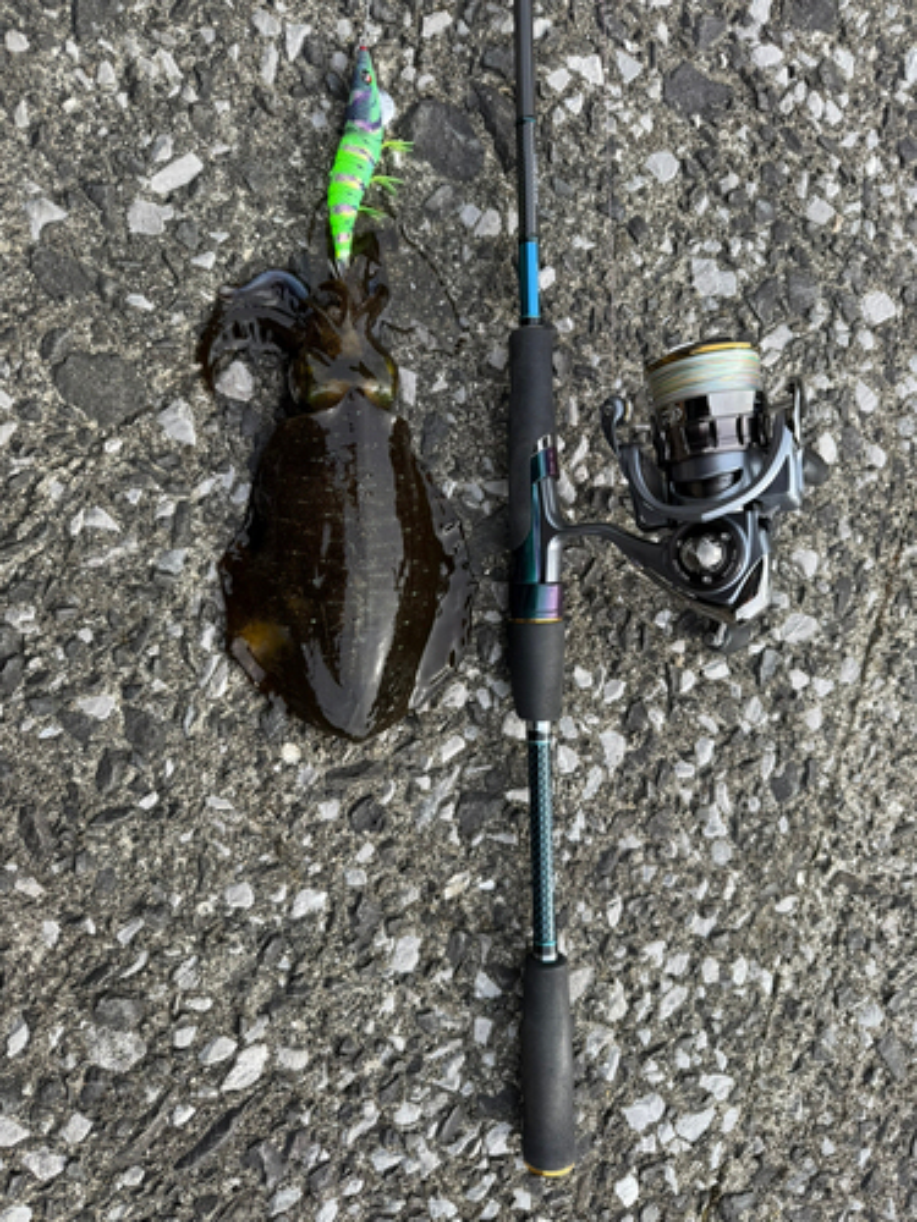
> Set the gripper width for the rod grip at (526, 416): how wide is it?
2 cm
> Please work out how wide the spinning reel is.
10 cm
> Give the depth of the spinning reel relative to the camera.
65 cm
